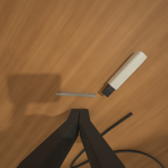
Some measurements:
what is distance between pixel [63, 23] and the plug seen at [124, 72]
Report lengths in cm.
7.5
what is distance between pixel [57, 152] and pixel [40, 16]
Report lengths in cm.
11.5
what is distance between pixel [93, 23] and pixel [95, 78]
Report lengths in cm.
5.3
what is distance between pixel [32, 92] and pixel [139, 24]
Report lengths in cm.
13.4
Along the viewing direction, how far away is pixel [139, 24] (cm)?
8.0
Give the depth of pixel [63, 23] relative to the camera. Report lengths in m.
0.080
